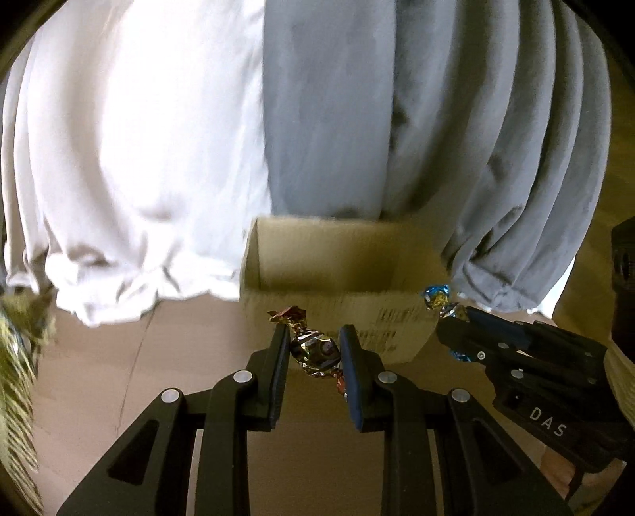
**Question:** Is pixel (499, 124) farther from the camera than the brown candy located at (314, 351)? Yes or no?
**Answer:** yes

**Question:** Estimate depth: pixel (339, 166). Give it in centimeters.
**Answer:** around 29.2 cm

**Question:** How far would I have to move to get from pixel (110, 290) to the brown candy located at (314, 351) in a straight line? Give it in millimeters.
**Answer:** around 427 mm

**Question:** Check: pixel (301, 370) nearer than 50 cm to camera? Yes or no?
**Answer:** yes

